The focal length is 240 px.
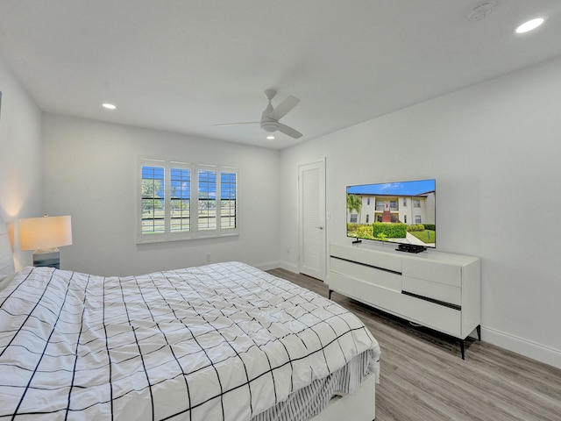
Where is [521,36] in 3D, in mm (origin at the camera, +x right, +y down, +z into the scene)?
(1804, -1300, 1824)

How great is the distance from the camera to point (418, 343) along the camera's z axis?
8.00 ft

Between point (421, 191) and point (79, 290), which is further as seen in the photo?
point (421, 191)

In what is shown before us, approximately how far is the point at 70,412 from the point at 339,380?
124cm

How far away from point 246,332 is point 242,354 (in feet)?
0.75

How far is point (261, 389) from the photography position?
1078mm

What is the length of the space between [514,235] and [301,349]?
2394mm

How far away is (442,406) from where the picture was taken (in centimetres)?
170

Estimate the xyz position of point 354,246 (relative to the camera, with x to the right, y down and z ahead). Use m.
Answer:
(0.98, 0.48, 3.22)

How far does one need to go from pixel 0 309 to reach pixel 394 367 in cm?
264

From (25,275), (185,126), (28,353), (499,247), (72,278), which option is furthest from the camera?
(185,126)

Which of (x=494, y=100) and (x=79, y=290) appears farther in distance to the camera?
(x=494, y=100)

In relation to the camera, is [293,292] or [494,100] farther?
[494,100]

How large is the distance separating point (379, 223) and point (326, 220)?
1231 millimetres

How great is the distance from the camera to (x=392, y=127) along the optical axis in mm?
3279

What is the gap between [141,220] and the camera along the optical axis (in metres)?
3.84

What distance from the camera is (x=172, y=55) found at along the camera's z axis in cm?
204

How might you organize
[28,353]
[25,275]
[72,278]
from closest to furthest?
[28,353] → [25,275] → [72,278]

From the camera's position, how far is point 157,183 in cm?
397

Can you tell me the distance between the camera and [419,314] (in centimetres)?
251

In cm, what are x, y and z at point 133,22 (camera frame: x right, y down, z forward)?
(-101, -129, 168)

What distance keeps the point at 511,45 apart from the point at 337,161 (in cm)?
239

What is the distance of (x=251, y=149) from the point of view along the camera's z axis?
16.2 ft
